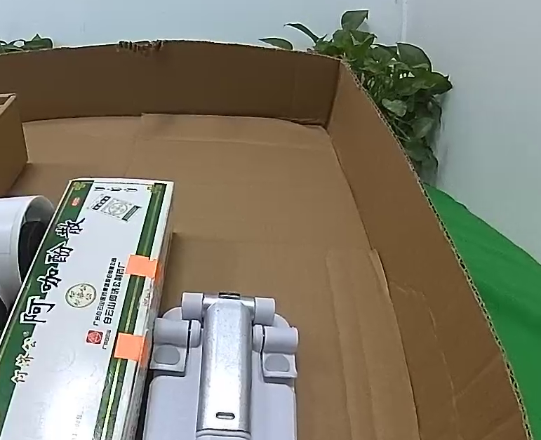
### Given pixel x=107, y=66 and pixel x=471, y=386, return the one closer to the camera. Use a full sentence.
Comparing pixel x=107, y=66 with pixel x=471, y=386, the nearer to the camera is pixel x=471, y=386.

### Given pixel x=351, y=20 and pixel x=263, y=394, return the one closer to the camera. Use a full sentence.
Comparing pixel x=351, y=20 with pixel x=263, y=394, the nearer to the camera is pixel x=263, y=394.

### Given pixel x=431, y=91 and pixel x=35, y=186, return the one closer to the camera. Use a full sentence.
Comparing pixel x=431, y=91 with pixel x=35, y=186, the nearer to the camera is pixel x=35, y=186.

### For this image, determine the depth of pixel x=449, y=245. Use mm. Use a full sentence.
In camera coordinates, pixel x=449, y=245 has a depth of 196 millimeters.

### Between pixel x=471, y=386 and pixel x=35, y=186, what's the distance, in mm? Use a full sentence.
A string stretched from pixel x=471, y=386 to pixel x=35, y=186 would measure 296 millimeters.

